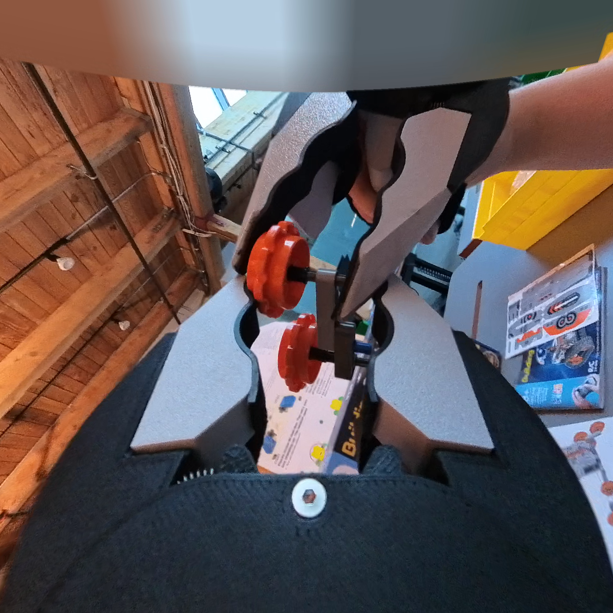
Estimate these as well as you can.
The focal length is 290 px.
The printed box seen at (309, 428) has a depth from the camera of 54.0 centimetres.
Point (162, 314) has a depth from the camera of 440.8 centimetres.
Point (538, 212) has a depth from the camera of 46.7 centimetres.
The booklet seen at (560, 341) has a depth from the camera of 38.2 centimetres.
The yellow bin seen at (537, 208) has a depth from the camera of 46.2 centimetres.
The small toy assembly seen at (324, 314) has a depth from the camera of 11.7 centimetres.
